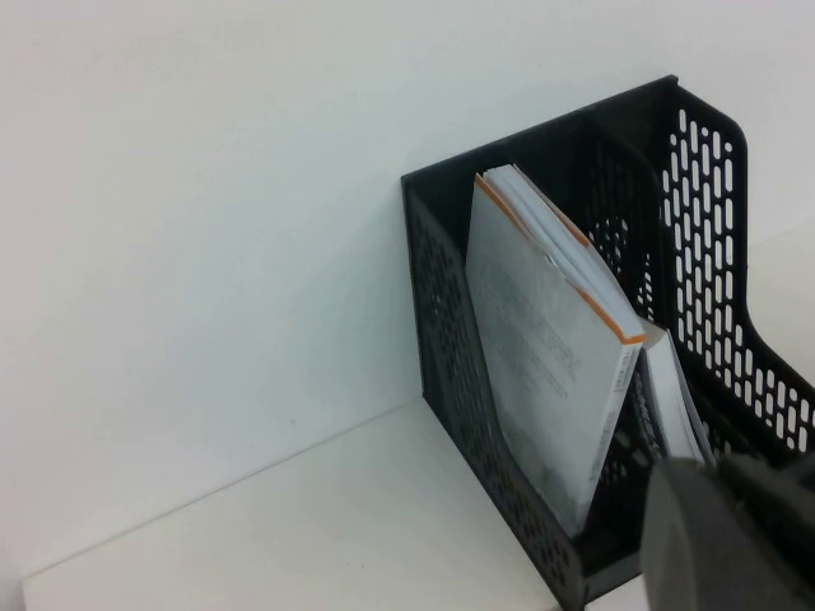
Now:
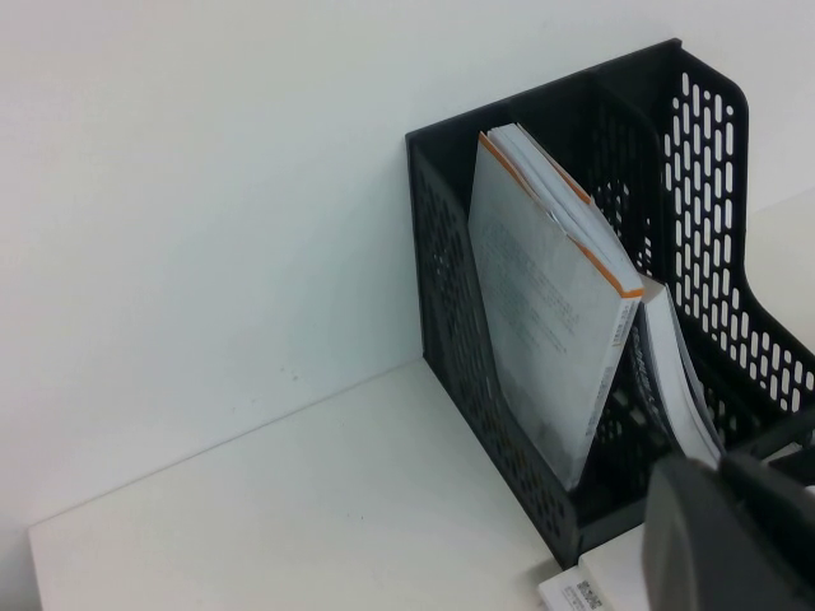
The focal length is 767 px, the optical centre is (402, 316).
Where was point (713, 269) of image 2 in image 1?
[715, 305]
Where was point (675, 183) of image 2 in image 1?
[674, 219]
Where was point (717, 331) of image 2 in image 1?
[721, 368]
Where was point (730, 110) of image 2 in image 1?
[728, 146]
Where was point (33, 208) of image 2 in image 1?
[23, 260]
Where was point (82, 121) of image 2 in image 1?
[71, 173]
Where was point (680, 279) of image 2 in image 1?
[682, 315]
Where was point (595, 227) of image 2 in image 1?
[594, 271]
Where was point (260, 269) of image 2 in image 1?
[255, 313]
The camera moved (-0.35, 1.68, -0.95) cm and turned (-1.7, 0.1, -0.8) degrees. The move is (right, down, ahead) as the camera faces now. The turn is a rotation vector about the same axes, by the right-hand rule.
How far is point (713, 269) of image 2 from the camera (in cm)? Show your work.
Same point in image 1: (715, 305)
Lens distortion: small
Without the rotation = (715, 305) rotated by (1.7, -0.1, 0.8) degrees = (714, 287)
Parallax in y = 287 − 269 = 18 px
Pixels from centre = 287 − 316 = -29 px
Depth = (focal length × move down − pixels from centre × move ahead) ÷ parallax = (767 × 1.68 − (-29) × (-0.95)) ÷ 18 = (1288.56 − 27.55) ÷ 18 = 1261.01 ÷ 18 = 70.1 cm
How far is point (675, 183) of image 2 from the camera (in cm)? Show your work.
Same point in image 1: (674, 219)
Lens distortion: small
Without the rotation = (674, 219) rotated by (1.7, -0.1, 0.8) degrees = (675, 200)
Parallax in y = 200 − 183 = 17 px
Pixels from centre = 200 − 316 = -116 px
Depth = (focal length × move down − pixels from centre × move ahead) ÷ parallax = (767 × 1.68 − (-116) × (-0.95)) ÷ 17 = (1288.56 − 110.2) ÷ 17 = 1178.36 ÷ 17 = 69.3 cm
